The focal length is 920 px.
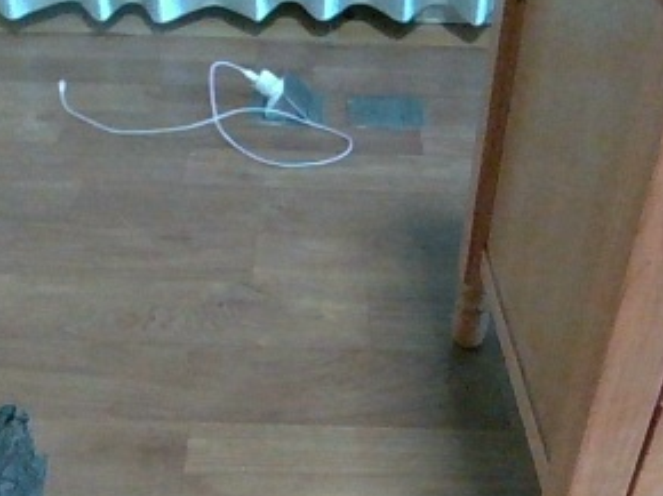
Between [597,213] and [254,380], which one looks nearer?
[597,213]

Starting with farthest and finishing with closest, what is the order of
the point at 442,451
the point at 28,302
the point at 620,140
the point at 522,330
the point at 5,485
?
the point at 28,302 > the point at 442,451 > the point at 522,330 > the point at 620,140 > the point at 5,485

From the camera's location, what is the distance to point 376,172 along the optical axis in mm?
1282

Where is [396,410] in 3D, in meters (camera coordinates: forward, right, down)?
(0.883, 0.063, 0.157)

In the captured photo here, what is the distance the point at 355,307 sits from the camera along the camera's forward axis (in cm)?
101.7

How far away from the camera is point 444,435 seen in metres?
0.86

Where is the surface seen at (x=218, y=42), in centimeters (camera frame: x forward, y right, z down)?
(166.2, -20.6, -37.4)

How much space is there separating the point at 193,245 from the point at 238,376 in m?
0.24

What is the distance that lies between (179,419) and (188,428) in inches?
0.57

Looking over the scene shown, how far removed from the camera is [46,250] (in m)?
1.08

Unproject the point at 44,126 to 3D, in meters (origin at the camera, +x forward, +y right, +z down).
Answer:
(1.346, -0.425, -0.179)

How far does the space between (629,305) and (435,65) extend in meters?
1.21

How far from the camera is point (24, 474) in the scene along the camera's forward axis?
3.78 inches

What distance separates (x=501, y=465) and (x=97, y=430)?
0.37 m

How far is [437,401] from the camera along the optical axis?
2.937 ft

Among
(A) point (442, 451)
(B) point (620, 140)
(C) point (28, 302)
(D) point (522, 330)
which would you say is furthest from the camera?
(C) point (28, 302)

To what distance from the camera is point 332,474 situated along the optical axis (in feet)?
2.65

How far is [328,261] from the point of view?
1.09 meters

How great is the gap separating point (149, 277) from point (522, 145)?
48.8cm

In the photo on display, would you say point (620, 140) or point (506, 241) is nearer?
point (620, 140)

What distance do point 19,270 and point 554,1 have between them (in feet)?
2.24

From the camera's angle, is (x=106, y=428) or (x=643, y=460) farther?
(x=106, y=428)

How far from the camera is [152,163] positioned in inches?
49.88
